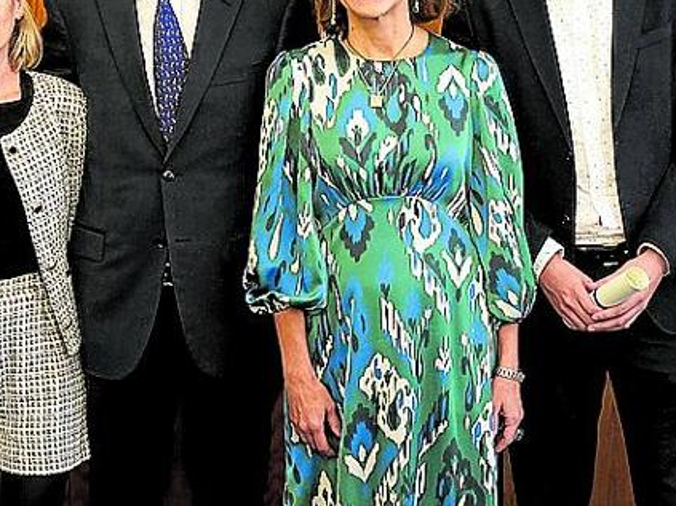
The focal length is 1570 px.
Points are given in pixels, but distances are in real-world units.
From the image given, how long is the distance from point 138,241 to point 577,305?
2.51 feet

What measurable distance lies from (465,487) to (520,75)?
74cm

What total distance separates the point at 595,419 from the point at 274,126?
838mm

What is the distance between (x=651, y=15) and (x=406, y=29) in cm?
48

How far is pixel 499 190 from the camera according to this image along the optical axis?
8.47ft

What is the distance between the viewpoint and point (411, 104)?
100.0 inches

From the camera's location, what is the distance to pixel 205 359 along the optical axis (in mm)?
2698

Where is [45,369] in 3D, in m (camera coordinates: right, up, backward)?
(-0.49, -0.20, -2.63)

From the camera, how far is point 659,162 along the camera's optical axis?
278 centimetres

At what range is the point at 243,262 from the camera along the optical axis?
2.74m

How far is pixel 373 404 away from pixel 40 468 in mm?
576

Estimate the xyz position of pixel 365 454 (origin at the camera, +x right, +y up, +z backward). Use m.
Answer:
(0.04, -0.32, -2.53)

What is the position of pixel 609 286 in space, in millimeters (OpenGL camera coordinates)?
(466, -57, -2693)

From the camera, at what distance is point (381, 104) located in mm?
2535

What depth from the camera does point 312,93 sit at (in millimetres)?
2548

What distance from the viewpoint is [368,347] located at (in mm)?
2516

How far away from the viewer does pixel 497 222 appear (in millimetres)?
2578

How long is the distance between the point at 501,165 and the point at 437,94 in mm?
158
